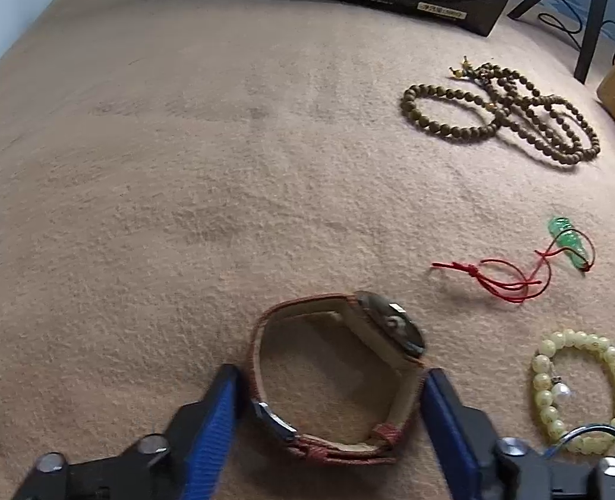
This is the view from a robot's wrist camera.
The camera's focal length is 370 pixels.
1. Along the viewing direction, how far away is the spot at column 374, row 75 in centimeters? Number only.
21
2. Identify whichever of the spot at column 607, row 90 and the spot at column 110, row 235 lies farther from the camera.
spot at column 607, row 90
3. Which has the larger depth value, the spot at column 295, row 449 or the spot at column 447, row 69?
spot at column 447, row 69
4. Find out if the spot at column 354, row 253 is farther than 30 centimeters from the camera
No.
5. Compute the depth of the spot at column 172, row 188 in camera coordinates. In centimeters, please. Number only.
15
